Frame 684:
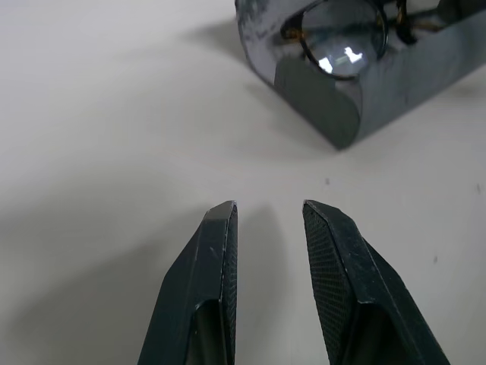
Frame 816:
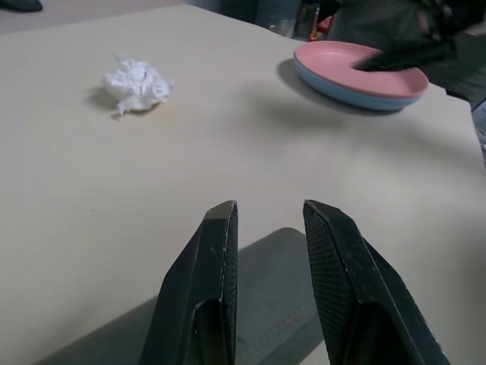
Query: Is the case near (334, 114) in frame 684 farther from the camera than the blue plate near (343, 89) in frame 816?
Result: No
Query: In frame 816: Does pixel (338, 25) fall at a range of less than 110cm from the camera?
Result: Yes
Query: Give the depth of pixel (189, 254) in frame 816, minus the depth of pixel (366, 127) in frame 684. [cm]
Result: -6.8cm
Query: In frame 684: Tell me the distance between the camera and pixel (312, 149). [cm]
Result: 15.1cm
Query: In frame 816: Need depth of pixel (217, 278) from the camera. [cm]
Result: 6.2cm
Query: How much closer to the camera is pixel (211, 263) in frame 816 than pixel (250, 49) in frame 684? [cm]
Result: 11.5cm
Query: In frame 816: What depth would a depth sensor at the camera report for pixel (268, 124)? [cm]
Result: 32.6cm
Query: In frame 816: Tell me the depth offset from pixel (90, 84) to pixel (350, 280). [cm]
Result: -26.8cm
